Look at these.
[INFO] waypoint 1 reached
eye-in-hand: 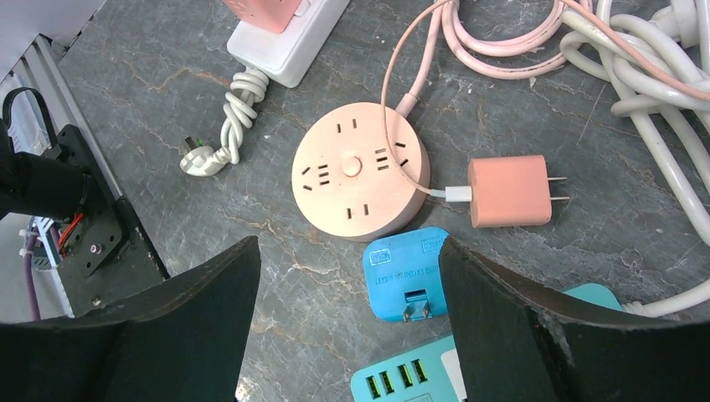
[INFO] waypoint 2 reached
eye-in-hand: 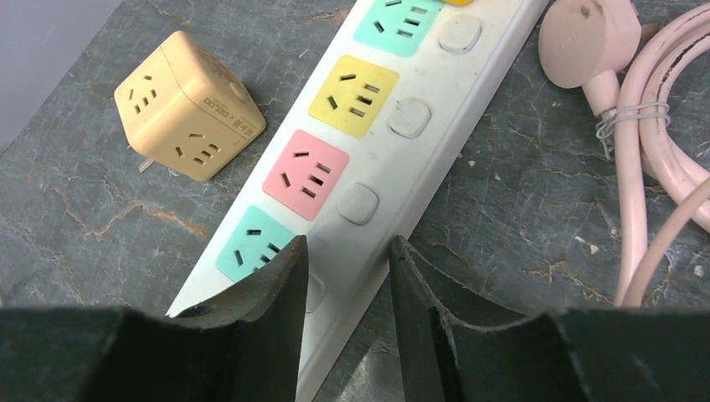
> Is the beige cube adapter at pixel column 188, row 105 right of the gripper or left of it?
left
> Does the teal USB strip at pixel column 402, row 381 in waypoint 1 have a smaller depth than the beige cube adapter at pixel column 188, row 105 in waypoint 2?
no
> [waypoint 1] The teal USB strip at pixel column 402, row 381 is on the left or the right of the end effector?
right
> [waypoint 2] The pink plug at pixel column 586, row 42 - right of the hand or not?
yes
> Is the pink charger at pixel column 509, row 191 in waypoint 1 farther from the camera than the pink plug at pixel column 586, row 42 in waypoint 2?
yes
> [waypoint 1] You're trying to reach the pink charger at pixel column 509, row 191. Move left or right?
right
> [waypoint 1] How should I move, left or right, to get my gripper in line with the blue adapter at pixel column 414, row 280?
right
